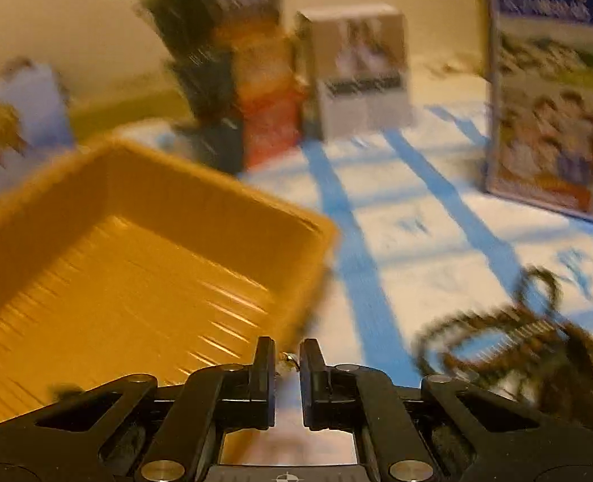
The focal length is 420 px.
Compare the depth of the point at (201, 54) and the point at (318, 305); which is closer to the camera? The point at (318, 305), I think.
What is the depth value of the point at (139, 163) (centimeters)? The depth is 32.2 cm.
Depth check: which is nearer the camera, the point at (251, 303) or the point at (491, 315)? The closer one is the point at (491, 315).
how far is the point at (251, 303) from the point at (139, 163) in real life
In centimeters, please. The distance is about 14.4 cm.
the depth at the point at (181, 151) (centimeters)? That's 63.4 cm.
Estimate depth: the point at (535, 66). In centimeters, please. Its depth is about 31.4 cm.
